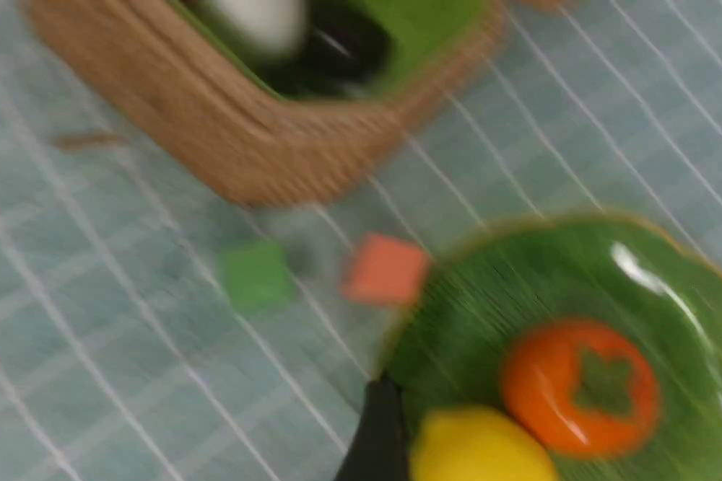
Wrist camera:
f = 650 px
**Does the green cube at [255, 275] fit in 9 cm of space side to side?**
yep

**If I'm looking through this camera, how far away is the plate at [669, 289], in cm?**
Maybe 41.3 cm.

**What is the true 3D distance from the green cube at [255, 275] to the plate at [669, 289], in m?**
About 0.260 m, straight-line.

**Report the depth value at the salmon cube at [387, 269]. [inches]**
About 14.9 in.

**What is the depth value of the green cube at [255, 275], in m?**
Estimated at 0.367 m.

